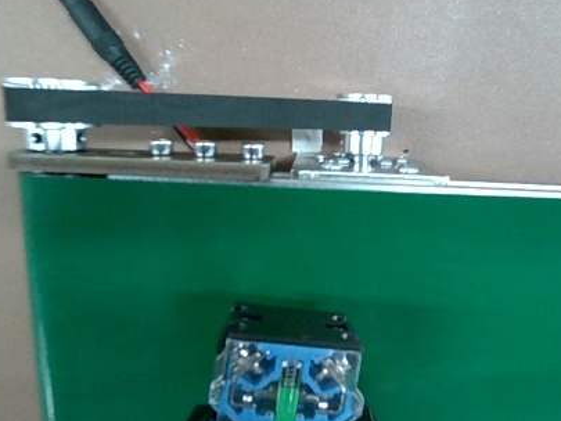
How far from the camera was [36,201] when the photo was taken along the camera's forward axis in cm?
17.0

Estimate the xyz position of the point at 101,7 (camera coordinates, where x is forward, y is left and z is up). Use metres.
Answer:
(0.221, 0.071, 0.080)

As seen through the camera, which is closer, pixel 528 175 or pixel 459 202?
pixel 459 202

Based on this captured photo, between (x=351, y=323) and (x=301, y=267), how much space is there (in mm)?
25

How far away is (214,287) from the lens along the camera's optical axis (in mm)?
171

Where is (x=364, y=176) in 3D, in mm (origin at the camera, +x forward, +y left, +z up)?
(164, -26, 10)

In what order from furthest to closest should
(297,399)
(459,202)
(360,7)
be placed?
1. (360,7)
2. (459,202)
3. (297,399)

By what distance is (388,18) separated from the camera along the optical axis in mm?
217

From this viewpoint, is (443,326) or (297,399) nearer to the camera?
(297,399)

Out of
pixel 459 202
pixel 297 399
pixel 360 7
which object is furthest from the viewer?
pixel 360 7

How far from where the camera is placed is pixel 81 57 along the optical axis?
0.226 m

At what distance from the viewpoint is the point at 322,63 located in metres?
0.222

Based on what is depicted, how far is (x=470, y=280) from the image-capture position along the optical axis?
0.166 metres

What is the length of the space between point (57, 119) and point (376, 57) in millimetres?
124

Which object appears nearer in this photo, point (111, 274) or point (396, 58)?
point (111, 274)

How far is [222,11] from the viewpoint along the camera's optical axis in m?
0.219

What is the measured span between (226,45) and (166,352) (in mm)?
123

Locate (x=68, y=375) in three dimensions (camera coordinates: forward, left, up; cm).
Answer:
(18.3, 7.1, -5.6)

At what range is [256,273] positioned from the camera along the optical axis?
0.555ft

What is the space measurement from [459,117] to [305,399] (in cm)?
14.2

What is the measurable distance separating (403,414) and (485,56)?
14.6 cm

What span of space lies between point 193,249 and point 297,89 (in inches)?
3.55

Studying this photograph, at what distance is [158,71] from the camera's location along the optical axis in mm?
226
